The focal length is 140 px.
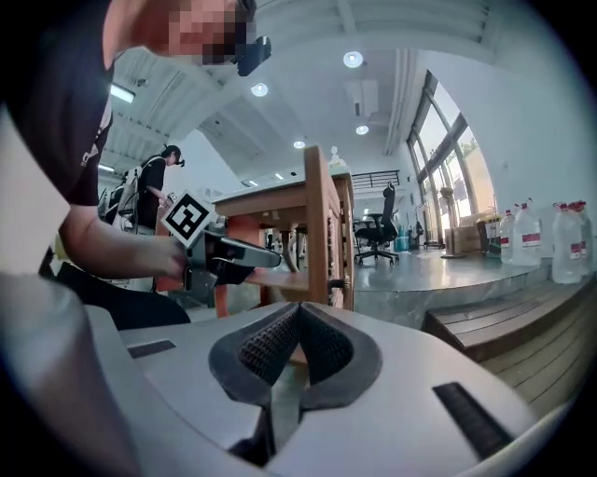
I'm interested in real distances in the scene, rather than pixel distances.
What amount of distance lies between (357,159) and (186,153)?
696.4cm

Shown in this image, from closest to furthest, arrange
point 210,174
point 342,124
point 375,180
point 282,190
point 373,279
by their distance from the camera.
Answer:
point 282,190
point 373,279
point 210,174
point 342,124
point 375,180

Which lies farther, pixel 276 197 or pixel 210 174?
pixel 210 174

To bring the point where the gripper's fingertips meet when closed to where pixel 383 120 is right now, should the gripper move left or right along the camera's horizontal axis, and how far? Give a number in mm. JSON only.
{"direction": "right", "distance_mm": 3417}

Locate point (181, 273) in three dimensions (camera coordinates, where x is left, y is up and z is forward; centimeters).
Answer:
(18.8, -6.5, 18.3)

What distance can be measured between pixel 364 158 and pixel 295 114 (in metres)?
3.790

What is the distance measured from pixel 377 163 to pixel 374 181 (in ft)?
2.987

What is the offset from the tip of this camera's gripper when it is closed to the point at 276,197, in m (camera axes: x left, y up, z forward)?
(0.070, 0.178, 0.368)

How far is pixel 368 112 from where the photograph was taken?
13.442ft

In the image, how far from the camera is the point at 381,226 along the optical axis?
1.707 metres

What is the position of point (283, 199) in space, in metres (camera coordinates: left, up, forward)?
(0.053, 0.112, 0.464)

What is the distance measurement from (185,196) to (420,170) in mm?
6177

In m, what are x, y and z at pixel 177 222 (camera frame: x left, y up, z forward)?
(0.184, 0.017, 0.175)

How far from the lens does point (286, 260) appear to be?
643 millimetres

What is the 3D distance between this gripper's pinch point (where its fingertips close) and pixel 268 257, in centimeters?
11.6

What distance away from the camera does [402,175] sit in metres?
5.123

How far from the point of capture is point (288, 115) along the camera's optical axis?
489.6 cm

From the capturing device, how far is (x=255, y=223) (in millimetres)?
847

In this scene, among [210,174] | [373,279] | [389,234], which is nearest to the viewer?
[373,279]

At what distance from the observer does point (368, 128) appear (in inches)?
195.25

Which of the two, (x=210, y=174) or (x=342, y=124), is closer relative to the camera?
(x=210, y=174)

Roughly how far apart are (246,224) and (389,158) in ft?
24.555

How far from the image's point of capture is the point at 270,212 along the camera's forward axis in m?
0.515

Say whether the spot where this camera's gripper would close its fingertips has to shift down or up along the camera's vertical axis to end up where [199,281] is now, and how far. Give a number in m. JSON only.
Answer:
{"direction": "down", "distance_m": 0.024}

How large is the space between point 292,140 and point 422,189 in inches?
238.53

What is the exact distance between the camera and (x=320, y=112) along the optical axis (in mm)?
4596

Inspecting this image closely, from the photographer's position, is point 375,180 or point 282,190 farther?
point 375,180
